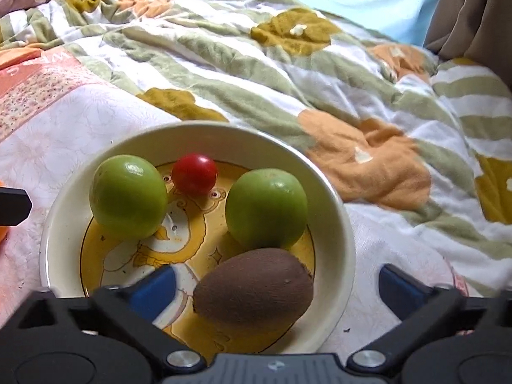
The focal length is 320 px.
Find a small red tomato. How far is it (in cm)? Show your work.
Position in the image: (194, 173)
Edges: (187, 195), (200, 154)
Size in the image = √((200 − 187)² + (195 − 154)²) = 43 px
Real size ≈ 3.1 cm
Depth = focal length × real size / size in the image = 320 × 3.1 / 43 = 23.1 cm
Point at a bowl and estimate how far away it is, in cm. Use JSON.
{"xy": [58, 224], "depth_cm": 17.0}
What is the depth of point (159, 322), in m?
0.17
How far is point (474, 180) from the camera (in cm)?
54.4
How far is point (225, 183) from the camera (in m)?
0.24
